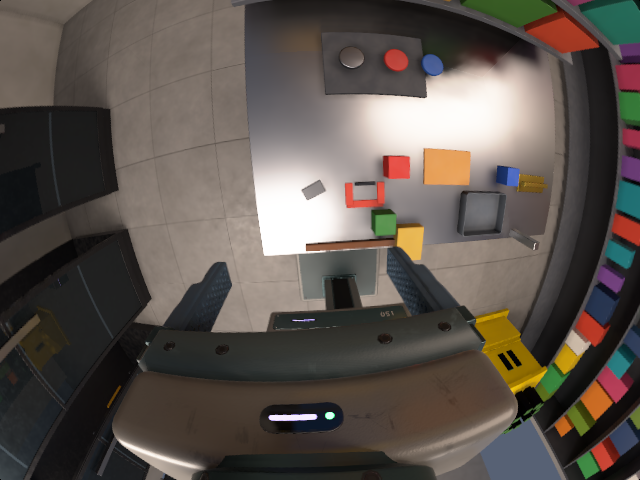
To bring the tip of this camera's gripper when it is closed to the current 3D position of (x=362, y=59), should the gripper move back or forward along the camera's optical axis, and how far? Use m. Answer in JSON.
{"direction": "forward", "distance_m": 0.241}

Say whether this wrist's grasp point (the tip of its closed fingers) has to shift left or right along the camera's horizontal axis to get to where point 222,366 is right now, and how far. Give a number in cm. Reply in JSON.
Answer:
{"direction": "left", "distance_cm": 1.9}

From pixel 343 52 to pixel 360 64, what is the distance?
1.77 inches

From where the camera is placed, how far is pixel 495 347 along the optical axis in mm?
1416

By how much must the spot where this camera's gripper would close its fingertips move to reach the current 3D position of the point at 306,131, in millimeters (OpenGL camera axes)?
(-21, 262, -339)

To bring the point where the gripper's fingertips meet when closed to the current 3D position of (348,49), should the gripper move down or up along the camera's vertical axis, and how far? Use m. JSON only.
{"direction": "up", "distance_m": 0.421}

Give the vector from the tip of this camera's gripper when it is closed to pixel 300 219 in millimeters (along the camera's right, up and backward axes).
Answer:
(-38, 68, -415)

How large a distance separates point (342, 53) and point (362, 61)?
46 millimetres

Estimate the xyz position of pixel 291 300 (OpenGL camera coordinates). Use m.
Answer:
(-0.194, -0.411, -1.592)

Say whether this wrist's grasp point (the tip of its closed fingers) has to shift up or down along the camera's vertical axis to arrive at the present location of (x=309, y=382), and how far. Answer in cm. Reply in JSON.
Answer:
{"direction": "down", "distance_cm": 1.8}

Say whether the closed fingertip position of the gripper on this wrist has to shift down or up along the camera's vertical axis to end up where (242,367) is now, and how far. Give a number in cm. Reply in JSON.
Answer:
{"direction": "down", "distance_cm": 1.7}

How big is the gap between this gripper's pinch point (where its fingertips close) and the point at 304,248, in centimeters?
44.3

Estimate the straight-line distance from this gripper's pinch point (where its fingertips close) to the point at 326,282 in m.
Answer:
1.054

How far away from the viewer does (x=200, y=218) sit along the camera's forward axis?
1369 millimetres

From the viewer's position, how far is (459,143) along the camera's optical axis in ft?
1.665

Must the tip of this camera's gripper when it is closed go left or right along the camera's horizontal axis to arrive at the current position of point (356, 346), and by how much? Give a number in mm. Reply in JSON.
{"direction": "right", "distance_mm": 19}

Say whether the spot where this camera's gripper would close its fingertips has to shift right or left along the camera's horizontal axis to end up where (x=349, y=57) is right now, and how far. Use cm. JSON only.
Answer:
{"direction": "right", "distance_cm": 7.1}

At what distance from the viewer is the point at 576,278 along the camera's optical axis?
4.496ft

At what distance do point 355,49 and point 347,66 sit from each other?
47mm

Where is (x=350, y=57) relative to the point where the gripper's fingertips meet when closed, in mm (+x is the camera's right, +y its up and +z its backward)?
(73, 403, -240)
